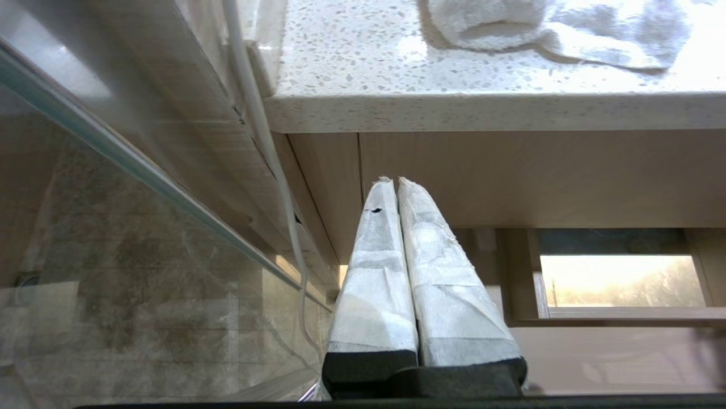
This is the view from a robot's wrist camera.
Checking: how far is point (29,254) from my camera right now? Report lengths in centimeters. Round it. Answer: Point (29,254) appears at a camera distance of 93 cm.
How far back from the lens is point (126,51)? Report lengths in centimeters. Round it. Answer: As far as I can tell, point (126,51) is 15 cm from the camera.
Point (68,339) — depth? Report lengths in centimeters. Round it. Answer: In this image, the depth of point (68,339) is roughly 86 cm.
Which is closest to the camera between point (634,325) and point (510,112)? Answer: The nearer to the camera, of point (634,325) and point (510,112), is point (510,112).
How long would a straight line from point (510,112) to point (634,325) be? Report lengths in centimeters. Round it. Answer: As the crow flies, point (510,112) to point (634,325) is 68 cm.
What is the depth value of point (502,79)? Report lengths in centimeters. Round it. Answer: From where the picture was taken, point (502,79) is about 21 cm away.
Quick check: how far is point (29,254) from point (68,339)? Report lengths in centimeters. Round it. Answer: The actual distance between point (29,254) and point (68,339) is close to 26 cm.
